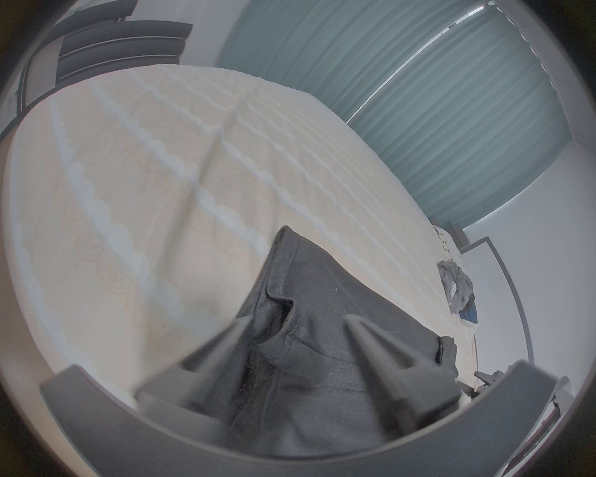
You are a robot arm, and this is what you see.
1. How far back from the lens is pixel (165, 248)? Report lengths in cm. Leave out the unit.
8.7
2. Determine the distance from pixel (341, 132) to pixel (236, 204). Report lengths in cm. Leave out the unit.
71.2
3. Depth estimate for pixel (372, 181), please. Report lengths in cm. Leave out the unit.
47.0
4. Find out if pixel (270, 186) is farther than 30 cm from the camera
no
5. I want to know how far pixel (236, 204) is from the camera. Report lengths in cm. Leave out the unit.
13.8
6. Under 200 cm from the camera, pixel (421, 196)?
yes
